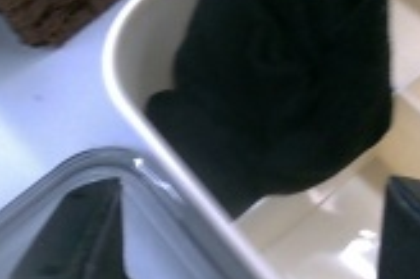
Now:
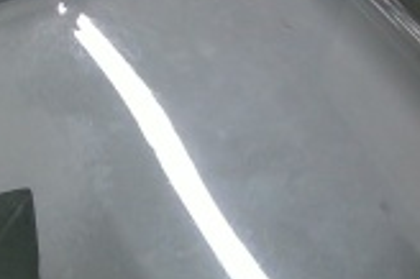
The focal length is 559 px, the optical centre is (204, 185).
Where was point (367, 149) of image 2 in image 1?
out of view
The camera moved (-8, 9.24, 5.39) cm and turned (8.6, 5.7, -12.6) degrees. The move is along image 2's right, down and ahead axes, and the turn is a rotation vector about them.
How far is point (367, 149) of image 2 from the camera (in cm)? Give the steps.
Same point in image 1: out of view, so can't triangulate
Depth ≈ 12.3 cm
